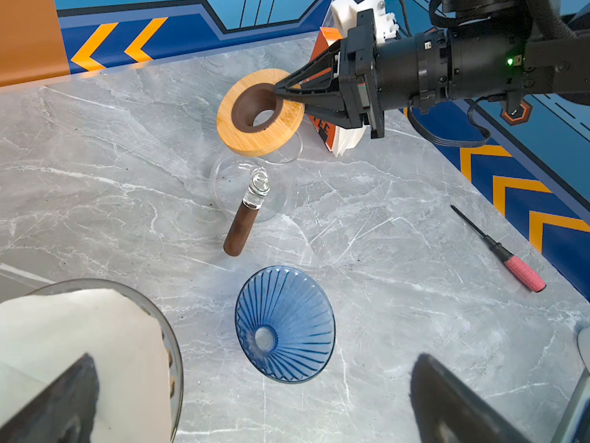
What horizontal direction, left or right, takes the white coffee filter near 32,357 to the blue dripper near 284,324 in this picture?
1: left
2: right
2
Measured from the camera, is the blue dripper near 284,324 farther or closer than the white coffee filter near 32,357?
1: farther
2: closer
1
